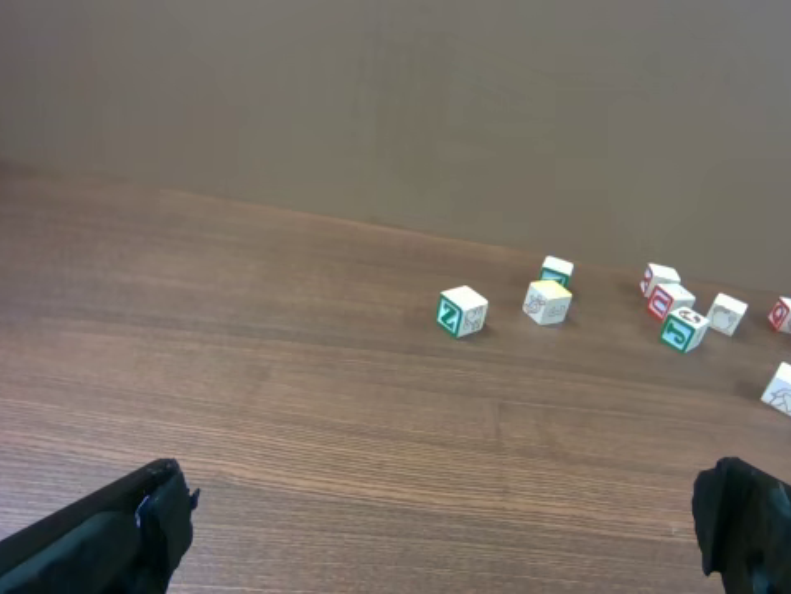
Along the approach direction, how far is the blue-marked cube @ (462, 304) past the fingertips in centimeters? about 32.6 centimeters
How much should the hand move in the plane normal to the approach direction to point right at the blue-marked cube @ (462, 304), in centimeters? right: 1.0 centimeters, then down: 12.8 centimeters
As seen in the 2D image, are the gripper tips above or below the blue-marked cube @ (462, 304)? below
